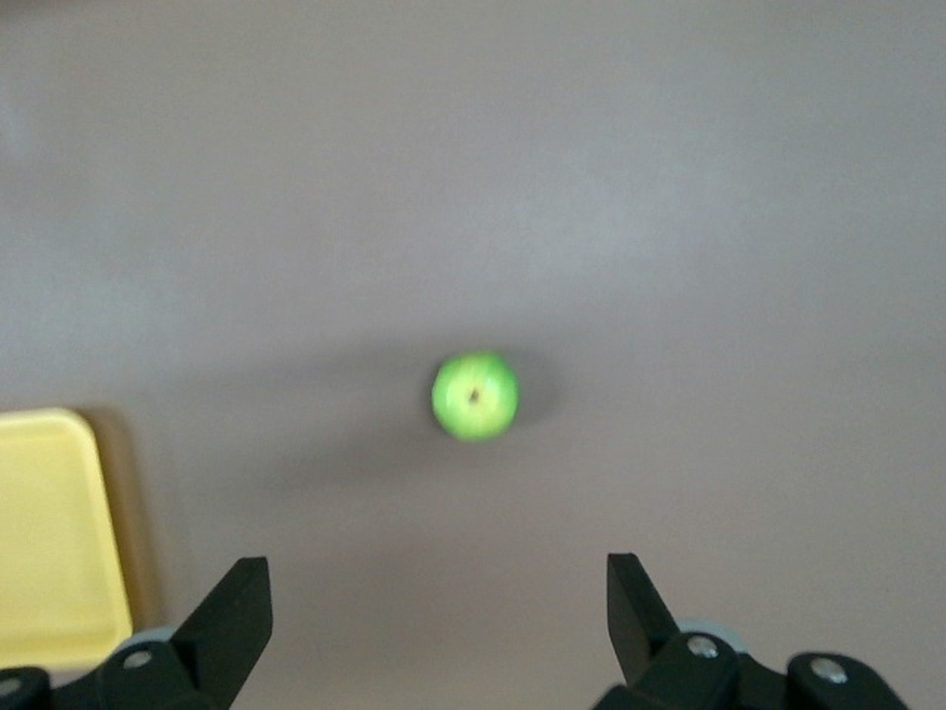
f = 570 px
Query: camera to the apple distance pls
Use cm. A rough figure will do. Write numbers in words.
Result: forty-nine centimetres
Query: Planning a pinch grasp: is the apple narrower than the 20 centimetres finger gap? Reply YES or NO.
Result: YES
